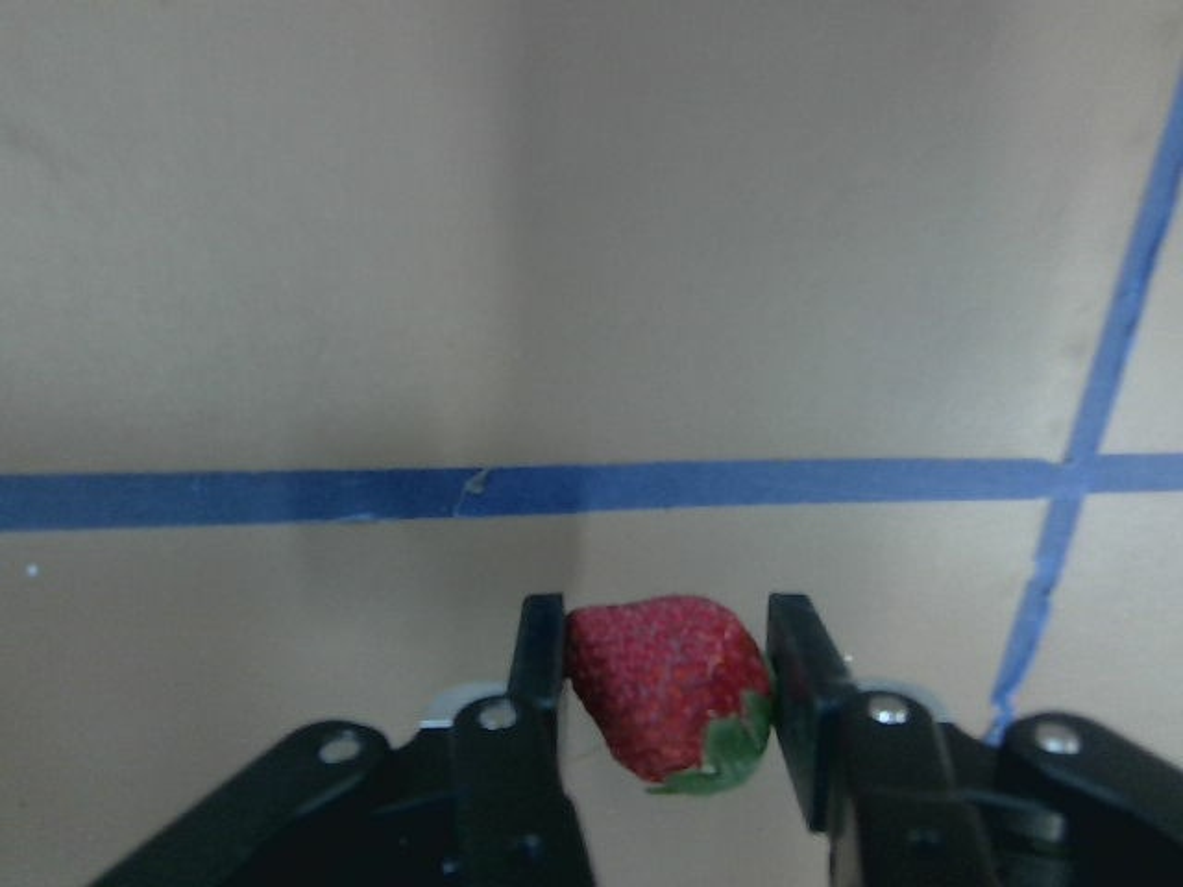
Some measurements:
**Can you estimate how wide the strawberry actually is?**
32 millimeters.

